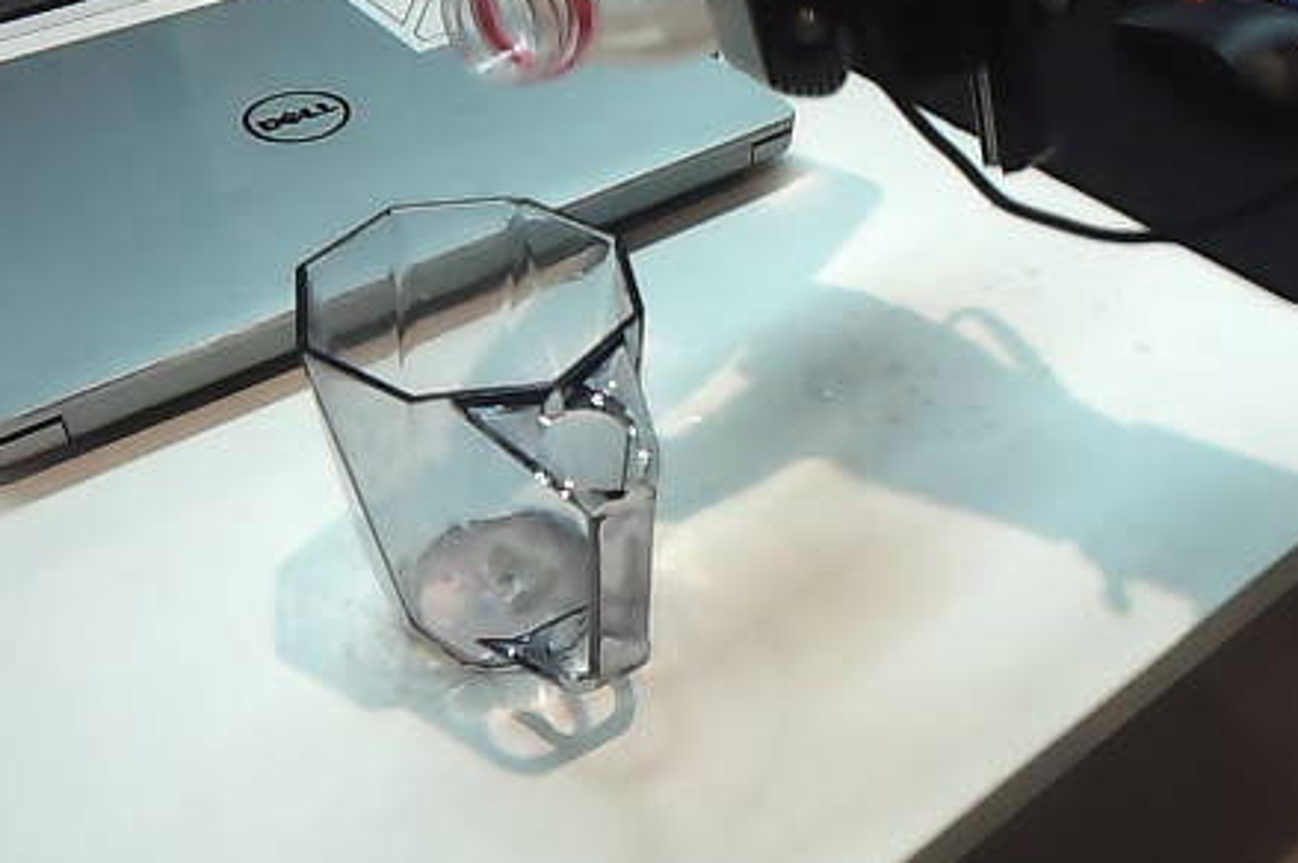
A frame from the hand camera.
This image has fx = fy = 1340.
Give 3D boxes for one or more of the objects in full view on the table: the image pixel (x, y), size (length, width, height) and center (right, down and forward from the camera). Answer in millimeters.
- clear plastic cup: [471, 367]; [97, 75, 104]; [-39, 12, 339] mm

